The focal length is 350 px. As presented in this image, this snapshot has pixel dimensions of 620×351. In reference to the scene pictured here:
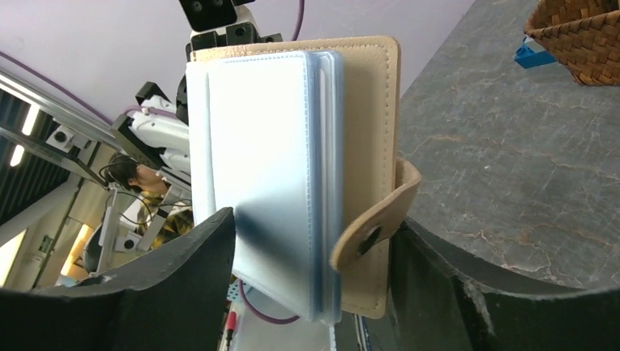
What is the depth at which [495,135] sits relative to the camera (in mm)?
389

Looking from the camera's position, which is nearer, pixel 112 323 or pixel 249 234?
pixel 112 323

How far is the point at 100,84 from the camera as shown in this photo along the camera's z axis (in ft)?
2.526

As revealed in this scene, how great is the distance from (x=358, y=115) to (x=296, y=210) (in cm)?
3.8

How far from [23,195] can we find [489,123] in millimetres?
5545

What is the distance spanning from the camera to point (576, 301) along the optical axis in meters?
0.042

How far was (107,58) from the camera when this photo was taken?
0.747 meters

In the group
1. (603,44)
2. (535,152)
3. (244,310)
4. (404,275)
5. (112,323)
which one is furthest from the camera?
(244,310)

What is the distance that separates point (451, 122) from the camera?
1.609 ft

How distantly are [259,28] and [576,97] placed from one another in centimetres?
58.7

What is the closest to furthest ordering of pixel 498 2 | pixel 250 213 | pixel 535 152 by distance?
pixel 250 213 < pixel 535 152 < pixel 498 2

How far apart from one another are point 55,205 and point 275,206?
18.719 ft

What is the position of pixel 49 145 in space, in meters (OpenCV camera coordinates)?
(-0.573, -0.066, 0.767)

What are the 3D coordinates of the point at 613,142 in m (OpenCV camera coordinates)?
(0.233, -0.026, 0.264)

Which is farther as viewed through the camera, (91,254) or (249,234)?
(91,254)

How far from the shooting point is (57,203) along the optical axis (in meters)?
4.715

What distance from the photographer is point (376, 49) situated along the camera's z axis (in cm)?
10.8

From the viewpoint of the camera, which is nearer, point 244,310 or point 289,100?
point 289,100

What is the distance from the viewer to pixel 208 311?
0.108 m

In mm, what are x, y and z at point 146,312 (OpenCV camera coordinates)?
(-32, 27, 69)

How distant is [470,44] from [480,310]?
1.964 ft

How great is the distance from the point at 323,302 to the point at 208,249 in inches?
1.79

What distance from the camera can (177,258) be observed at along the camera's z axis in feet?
0.296
